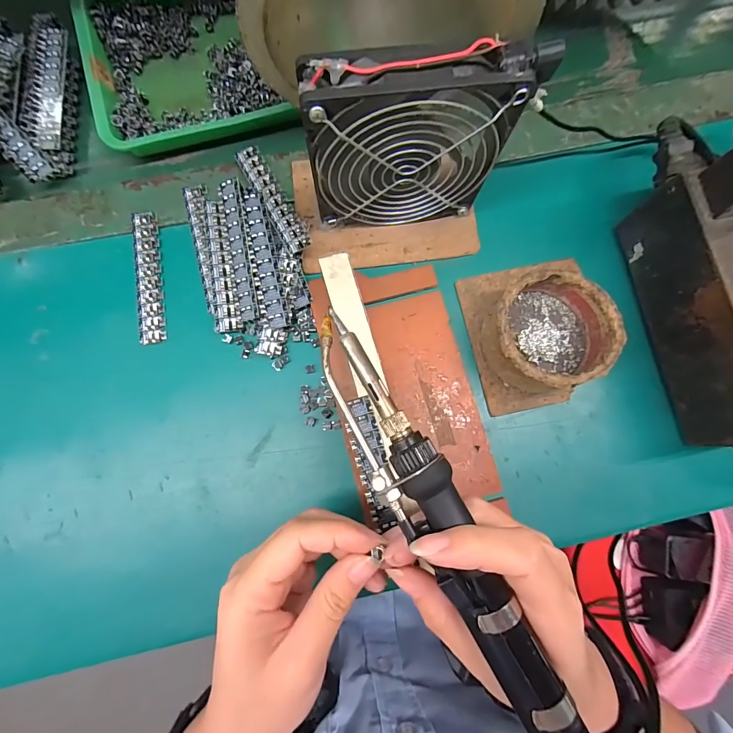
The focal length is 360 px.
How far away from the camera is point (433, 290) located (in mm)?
284

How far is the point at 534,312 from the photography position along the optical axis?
0.283 m

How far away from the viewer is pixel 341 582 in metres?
0.167

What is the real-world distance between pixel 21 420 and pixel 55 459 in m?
0.039

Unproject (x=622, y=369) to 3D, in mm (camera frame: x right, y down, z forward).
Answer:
(199, 2, 281)

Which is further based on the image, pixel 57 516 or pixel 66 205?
pixel 66 205

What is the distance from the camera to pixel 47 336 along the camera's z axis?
279mm

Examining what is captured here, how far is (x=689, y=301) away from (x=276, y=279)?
0.286 meters

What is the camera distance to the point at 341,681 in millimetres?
241

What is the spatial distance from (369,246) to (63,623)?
35.4 centimetres

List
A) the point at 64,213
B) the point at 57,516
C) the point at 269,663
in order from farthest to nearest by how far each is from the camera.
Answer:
the point at 64,213 > the point at 57,516 > the point at 269,663

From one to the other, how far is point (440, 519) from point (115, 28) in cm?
46.5

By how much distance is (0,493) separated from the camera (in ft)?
0.840

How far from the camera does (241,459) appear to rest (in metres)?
0.263

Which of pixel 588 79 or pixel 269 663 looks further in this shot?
pixel 588 79

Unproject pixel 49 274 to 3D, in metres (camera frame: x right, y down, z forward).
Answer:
(-0.251, -0.073, 0.286)

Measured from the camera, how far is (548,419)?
0.896ft

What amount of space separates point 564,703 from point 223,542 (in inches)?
8.34

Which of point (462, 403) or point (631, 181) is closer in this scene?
point (462, 403)

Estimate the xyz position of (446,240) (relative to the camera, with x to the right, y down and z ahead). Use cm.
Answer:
(6.5, -10.3, 29.5)

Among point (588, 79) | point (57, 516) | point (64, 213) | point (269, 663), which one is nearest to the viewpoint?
point (269, 663)

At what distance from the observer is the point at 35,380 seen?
27.3 centimetres

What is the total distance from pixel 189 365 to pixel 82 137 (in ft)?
0.769
